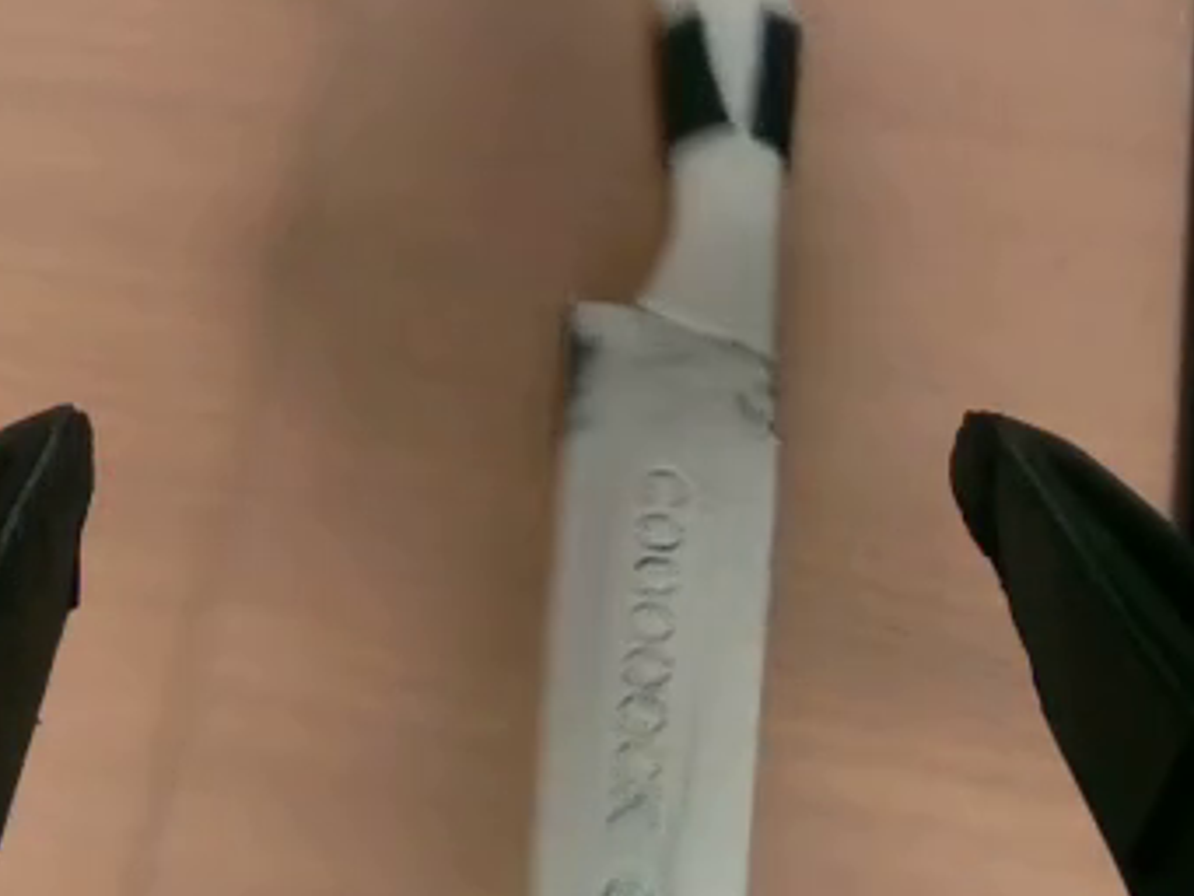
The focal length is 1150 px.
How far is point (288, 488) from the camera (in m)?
0.271
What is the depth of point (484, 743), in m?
0.252
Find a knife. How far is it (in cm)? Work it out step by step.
Location: (660, 649)
Endpoints: (566, 454), (775, 469)
Apparent size = sqrt((775 - 566)**2 + (469 - 454)**2) = 210 px
Actual size ~ 4.6 cm
Distance from the camera = focal length * actual size / apparent size = 1150 * 4.6 / 210 = 25.2 cm
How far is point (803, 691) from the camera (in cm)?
25.2
